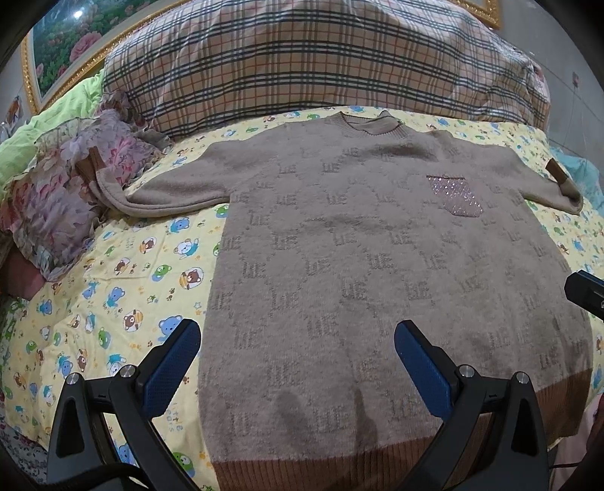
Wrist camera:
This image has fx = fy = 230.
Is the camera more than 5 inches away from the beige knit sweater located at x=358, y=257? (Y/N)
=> Y
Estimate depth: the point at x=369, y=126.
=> 16.7 inches
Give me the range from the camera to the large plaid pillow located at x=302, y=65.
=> 14.5 inches
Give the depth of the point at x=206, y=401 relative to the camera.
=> 5.6 inches
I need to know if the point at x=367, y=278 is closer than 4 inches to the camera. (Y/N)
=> N
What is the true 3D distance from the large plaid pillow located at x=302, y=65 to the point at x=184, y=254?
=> 17.0 inches
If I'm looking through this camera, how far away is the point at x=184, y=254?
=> 10.9 inches
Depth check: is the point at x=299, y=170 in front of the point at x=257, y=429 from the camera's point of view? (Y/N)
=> N
